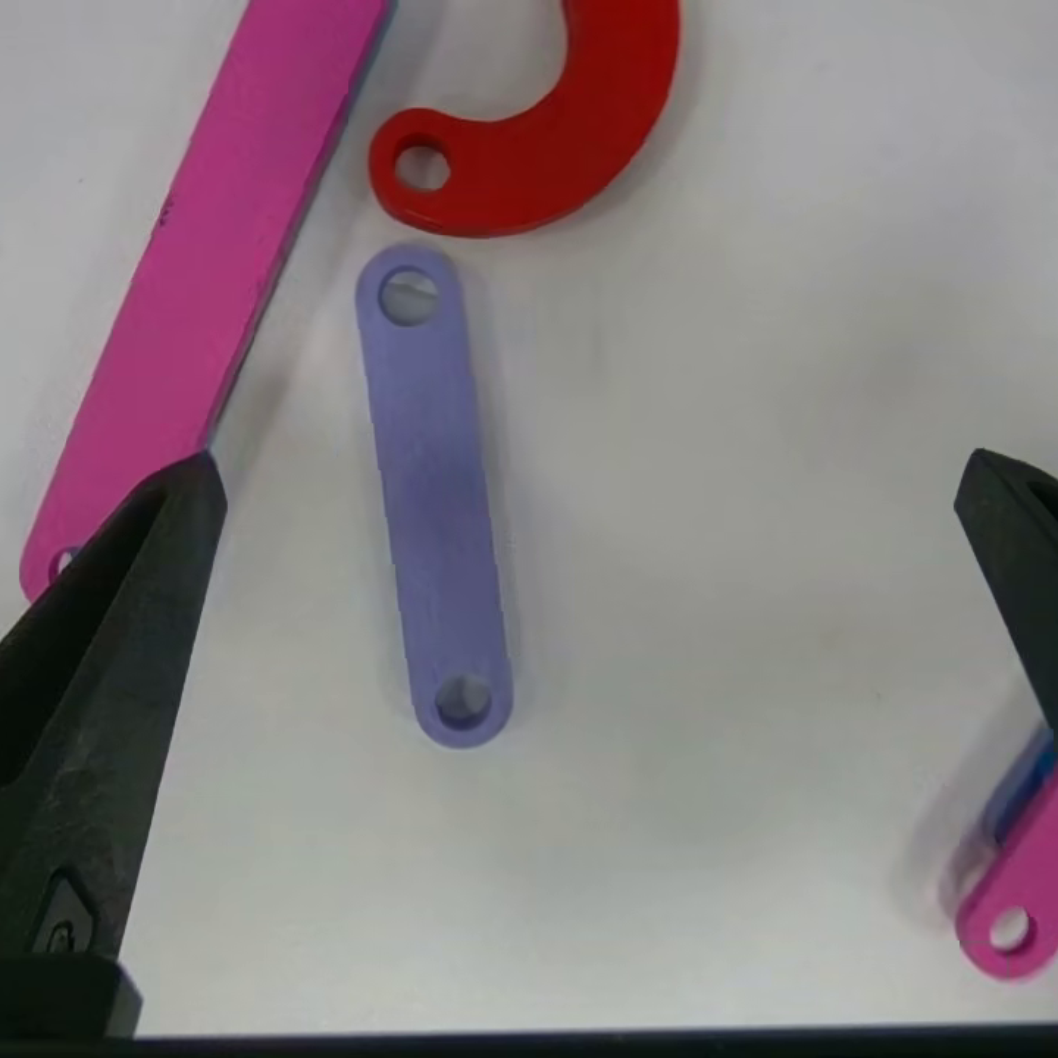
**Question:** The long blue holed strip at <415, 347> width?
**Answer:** 0.018 m

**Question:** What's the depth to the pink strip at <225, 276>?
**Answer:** 0.155 m

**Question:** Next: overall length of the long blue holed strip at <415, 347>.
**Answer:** 0.088 m

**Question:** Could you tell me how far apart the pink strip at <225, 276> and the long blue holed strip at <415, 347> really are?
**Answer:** 0.033 m

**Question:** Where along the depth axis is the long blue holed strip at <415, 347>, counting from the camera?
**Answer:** 0.163 m

